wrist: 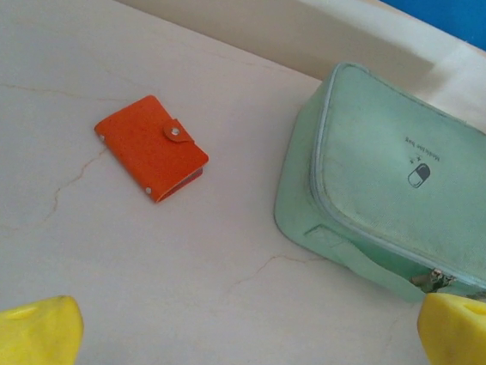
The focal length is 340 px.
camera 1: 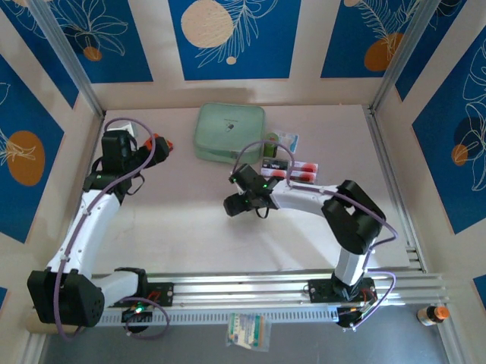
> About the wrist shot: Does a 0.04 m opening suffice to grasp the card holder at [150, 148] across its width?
no
